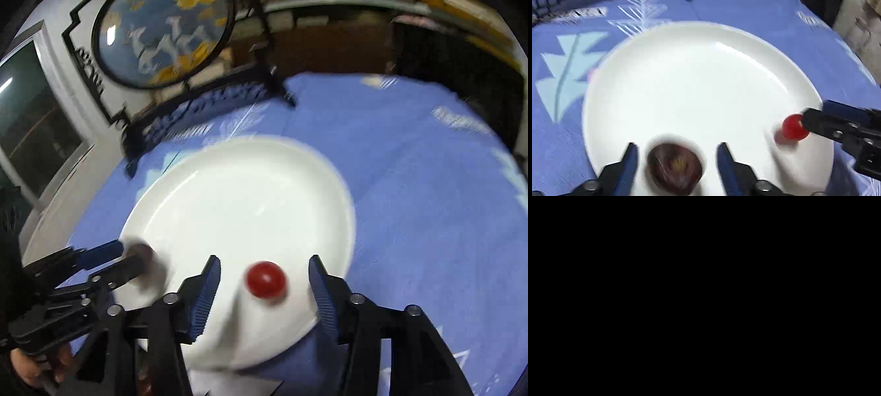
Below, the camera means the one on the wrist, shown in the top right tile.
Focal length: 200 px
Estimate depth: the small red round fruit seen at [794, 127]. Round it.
17 centimetres

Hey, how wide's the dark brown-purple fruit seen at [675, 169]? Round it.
4 centimetres

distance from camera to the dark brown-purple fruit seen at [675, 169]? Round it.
14 centimetres

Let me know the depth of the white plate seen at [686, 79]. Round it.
23 centimetres

